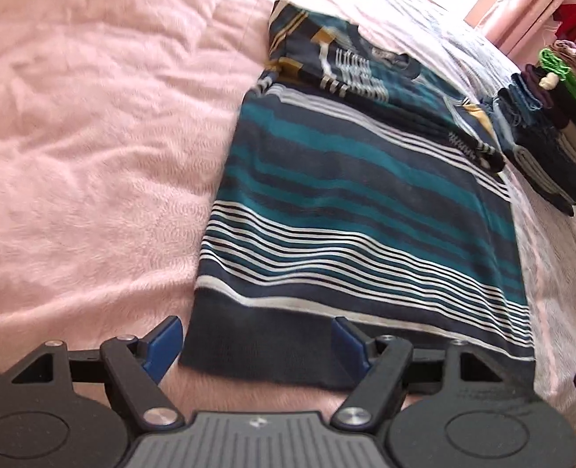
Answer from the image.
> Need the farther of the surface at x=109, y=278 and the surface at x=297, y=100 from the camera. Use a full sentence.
Between the surface at x=109, y=278 and the surface at x=297, y=100, the object deeper in the scene is the surface at x=297, y=100.
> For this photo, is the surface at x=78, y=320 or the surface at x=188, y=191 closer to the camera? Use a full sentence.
Of the two, the surface at x=78, y=320 and the surface at x=188, y=191, the one nearest the camera is the surface at x=78, y=320.
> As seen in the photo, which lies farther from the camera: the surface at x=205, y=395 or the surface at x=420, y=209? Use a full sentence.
Between the surface at x=205, y=395 and the surface at x=420, y=209, the more distant from the lens is the surface at x=420, y=209.
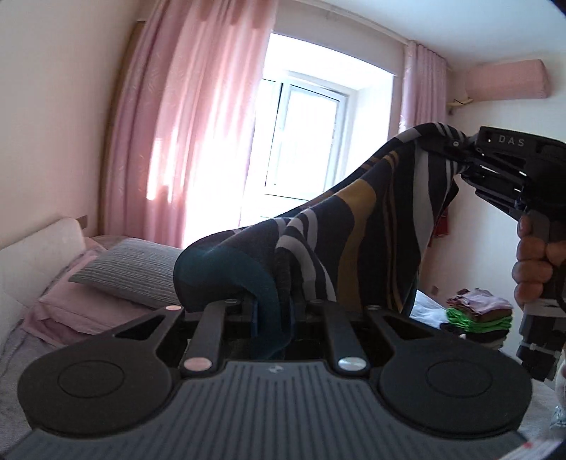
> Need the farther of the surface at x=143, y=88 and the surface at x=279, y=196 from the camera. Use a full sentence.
Between the surface at x=143, y=88 and the surface at x=279, y=196, the object deeper in the scene is the surface at x=279, y=196.
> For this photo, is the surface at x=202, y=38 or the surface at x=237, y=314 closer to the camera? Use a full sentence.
Of the two, the surface at x=202, y=38 and the surface at x=237, y=314, the one nearest the camera is the surface at x=237, y=314.
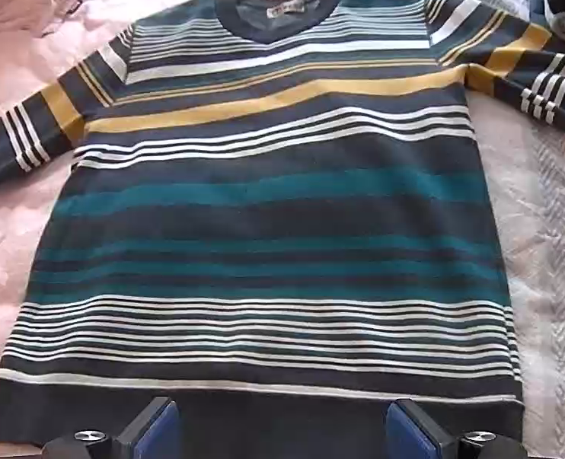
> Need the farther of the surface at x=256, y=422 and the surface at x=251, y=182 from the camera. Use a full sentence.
Between the surface at x=256, y=422 and the surface at x=251, y=182, the object deeper in the scene is the surface at x=251, y=182.
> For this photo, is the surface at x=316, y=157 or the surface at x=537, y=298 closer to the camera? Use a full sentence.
Of the two, the surface at x=316, y=157 and the surface at x=537, y=298, the one nearest the camera is the surface at x=537, y=298.
